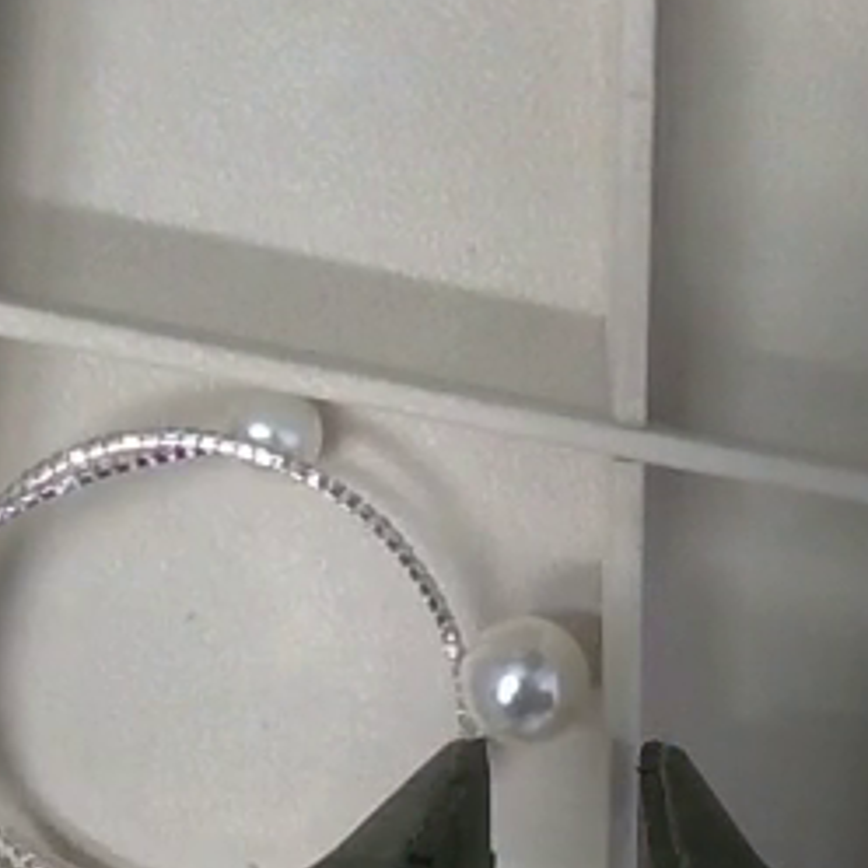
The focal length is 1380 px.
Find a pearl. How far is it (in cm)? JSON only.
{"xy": [523, 666], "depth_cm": 16.8}
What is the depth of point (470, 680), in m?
0.171
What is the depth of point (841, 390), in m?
0.175
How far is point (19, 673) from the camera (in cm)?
17.6
